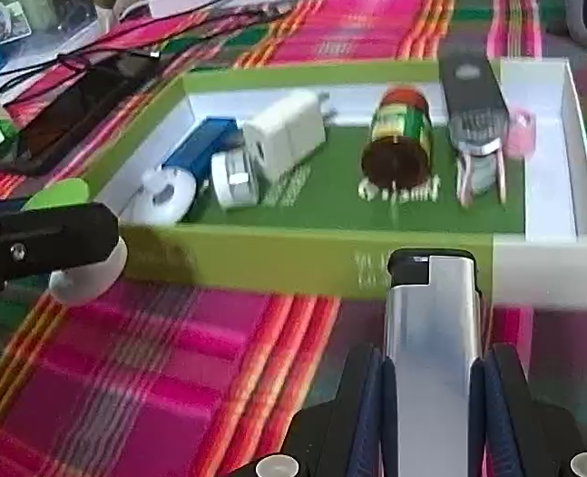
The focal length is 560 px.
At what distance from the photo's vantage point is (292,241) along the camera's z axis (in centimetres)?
20.6

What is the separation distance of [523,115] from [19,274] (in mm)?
237

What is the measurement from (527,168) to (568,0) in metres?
0.161

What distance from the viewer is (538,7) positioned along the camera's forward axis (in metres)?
0.419

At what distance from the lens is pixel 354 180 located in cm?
27.7

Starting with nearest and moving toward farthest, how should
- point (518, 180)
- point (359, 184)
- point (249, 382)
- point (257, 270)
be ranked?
point (249, 382) < point (257, 270) < point (518, 180) < point (359, 184)

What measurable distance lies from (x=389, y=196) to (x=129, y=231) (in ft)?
0.396

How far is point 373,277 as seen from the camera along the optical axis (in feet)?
0.680

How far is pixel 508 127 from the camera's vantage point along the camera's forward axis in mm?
231

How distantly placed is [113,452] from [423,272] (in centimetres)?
13.7

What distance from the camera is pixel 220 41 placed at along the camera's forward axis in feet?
1.585

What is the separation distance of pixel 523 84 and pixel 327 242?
16.0 centimetres

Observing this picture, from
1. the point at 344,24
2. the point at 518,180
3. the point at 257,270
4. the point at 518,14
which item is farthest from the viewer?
the point at 344,24

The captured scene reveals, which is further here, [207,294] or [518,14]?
[518,14]

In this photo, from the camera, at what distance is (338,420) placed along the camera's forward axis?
0.307 feet

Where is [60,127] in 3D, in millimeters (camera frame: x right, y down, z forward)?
(-184, -82, 402)

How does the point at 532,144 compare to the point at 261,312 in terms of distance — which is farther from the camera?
the point at 532,144

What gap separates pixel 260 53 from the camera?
435mm

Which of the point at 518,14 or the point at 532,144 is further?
the point at 518,14

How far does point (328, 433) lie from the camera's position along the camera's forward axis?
0.090m

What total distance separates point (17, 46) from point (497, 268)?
0.685 m

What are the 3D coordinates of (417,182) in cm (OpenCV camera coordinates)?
(5.8, -2.6, 25.5)

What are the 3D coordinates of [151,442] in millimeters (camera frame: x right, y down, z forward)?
(-55, 74, 192)
